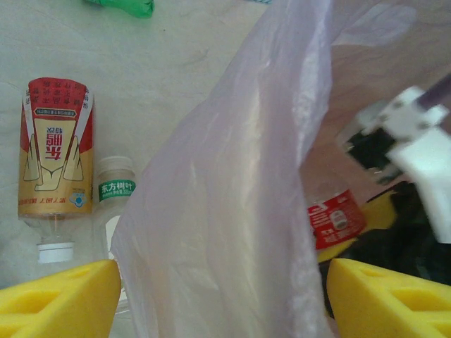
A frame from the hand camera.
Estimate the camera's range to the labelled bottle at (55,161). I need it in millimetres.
About 259 millimetres.
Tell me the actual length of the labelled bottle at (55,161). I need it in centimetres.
Around 18.2 centimetres long.
